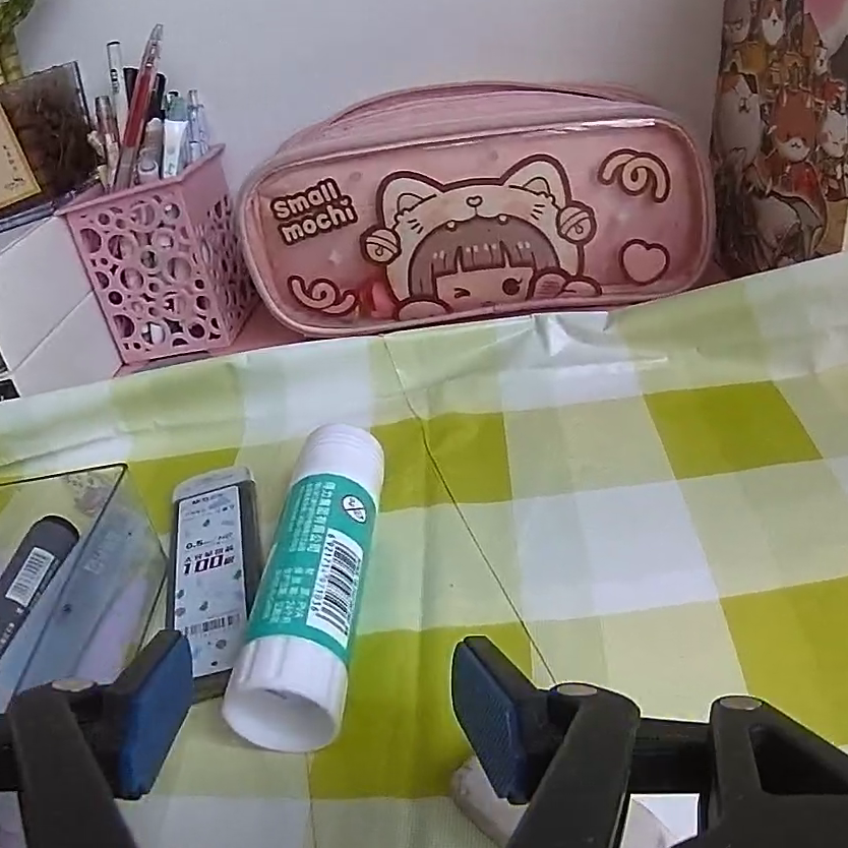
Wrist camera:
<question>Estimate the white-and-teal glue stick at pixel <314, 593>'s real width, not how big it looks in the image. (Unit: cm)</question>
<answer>2.6</answer>
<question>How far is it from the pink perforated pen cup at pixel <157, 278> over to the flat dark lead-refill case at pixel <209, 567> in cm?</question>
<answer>20.1</answer>
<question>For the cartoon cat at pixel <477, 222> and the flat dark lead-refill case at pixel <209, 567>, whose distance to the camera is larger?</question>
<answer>cartoon cat</answer>
